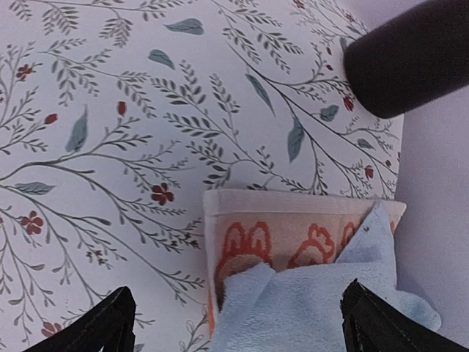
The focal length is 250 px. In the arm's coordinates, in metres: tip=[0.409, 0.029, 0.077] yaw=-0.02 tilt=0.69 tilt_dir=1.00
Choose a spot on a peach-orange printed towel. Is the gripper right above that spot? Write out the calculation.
Peach-orange printed towel: at (282, 230)
Spot straight below the gripper: (196, 266)
Error right in the picture ≈ 0.065 m
Error up in the picture ≈ 0.021 m
Picture right, in the arm's axes = (cos(yaw), sin(yaw)) = (cos(-0.02), sin(-0.02)) = (1.000, -0.020)
Picture up, in the arm's axes = (-sin(yaw), cos(yaw)) = (0.020, 1.000)
Move = error right × picture right + error up × picture up = 0.065 × (1.000, -0.020) + 0.021 × (0.020, 1.000) = (0.065, 0.020) m
Target = tip + move = (0.409, 0.029) + (0.065, 0.020) = (0.474, 0.049) m
Distance to move = √(0.065² + 0.020²) = 0.068 m
Lined up (within 0.02 m)? 0.068 ≥ 0.02, so no
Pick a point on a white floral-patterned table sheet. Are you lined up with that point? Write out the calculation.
White floral-patterned table sheet: at (139, 104)
Spot straight below the gripper: (196, 266)
Error right in the picture ≈ -0.040 m
Error up in the picture ≈ 0.108 m
Picture right, in the arm's axes = (cos(yaw), sin(yaw)) = (cos(-0.02), sin(-0.02)) = (1.000, -0.020)
Picture up, in the arm's axes = (-sin(yaw), cos(yaw)) = (0.020, 1.000)
Move = error right × picture right + error up × picture up = -0.040 × (1.000, -0.020) + 0.108 × (0.020, 1.000) = (-0.038, 0.109) m
Target = tip + move = (0.409, 0.029) + (-0.038, 0.109) = (0.371, 0.138) m
Distance to move = √((-0.038)² + 0.109²) = 0.115 m
Lined up (within 0.02 m)? 0.115 ≥ 0.02, so no
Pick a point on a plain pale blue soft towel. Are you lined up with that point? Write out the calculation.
Plain pale blue soft towel: at (286, 311)
Spot straight below the gripper: (196, 266)
Error right in the picture ≈ 0.056 m
Error up in the picture ≈ -0.036 m
Picture right, in the arm's axes = (cos(yaw), sin(yaw)) = (cos(-0.02), sin(-0.02)) = (1.000, -0.020)
Picture up, in the arm's axes = (-sin(yaw), cos(yaw)) = (0.020, 1.000)
Move = error right × picture right + error up × picture up = 0.056 × (1.000, -0.020) + (-0.036) × (0.020, 1.000) = (0.055, -0.037) m
Target = tip + move = (0.409, 0.029) + (0.055, -0.037) = (0.464, -0.008) m
Distance to move = √(0.055² + (-0.037)²) = 0.066 m
Lined up (within 0.02 m)? 0.066 ≥ 0.02, so no
